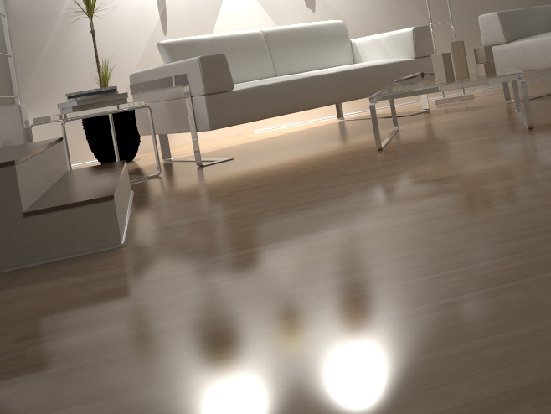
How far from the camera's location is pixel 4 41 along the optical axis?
17.6 ft

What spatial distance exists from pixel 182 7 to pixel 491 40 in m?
2.41

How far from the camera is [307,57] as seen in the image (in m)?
4.90

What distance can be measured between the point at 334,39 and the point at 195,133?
1.59m

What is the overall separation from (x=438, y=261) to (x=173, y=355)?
546mm

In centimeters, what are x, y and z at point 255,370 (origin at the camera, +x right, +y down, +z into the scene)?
(-3, 23, 114)

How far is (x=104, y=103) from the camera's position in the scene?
3.78 metres

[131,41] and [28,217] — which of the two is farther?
[131,41]

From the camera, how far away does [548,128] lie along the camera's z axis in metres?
3.05

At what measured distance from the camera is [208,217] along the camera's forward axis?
8.00 feet

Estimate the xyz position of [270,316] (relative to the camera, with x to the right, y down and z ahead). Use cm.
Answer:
(-1, 19, 136)

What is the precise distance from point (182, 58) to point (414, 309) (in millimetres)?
3420

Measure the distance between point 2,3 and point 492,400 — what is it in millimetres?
5210

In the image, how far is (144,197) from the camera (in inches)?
125

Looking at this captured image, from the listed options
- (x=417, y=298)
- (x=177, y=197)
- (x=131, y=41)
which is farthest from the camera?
(x=131, y=41)

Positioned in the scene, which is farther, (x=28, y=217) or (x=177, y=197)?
(x=177, y=197)

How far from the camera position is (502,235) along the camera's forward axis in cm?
159

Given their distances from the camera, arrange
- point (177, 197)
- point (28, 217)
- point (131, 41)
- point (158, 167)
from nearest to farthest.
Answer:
point (28, 217) < point (177, 197) < point (158, 167) < point (131, 41)

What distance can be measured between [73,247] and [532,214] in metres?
1.28

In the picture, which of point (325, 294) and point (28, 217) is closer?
point (325, 294)

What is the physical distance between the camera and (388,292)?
1.36 meters

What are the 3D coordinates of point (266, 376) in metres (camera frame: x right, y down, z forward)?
(-0.01, 0.23, 1.11)

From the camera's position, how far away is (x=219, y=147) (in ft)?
16.1
